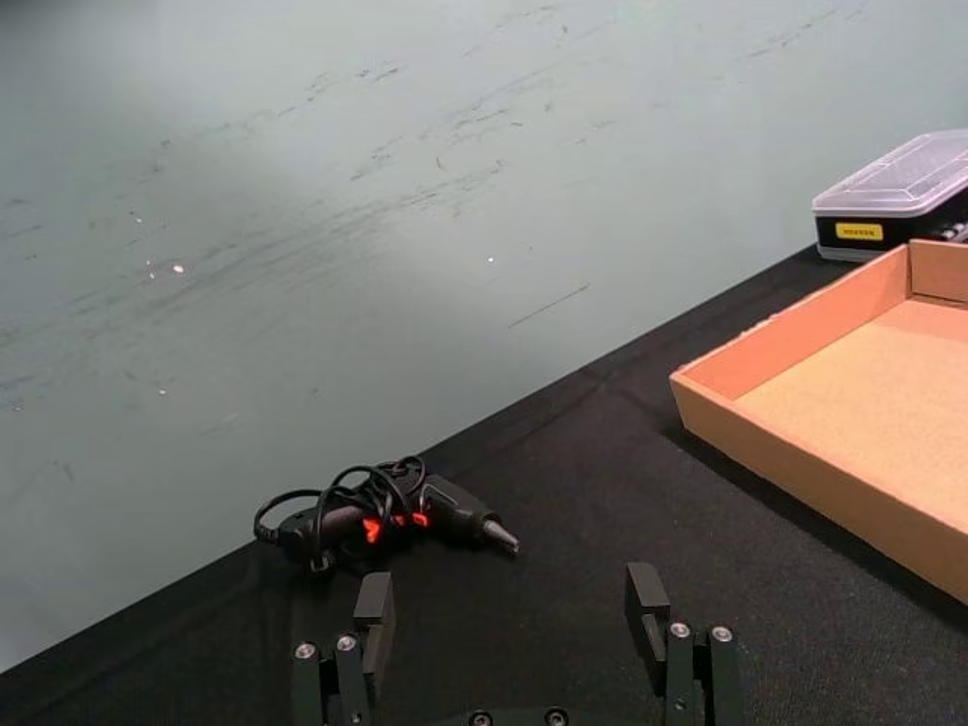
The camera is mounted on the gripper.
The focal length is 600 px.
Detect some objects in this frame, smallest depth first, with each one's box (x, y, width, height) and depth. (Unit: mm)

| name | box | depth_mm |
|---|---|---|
| brown cardboard box | [672, 240, 296, 363] | 336 |
| black plastic storage box | [812, 130, 156, 132] | 437 |

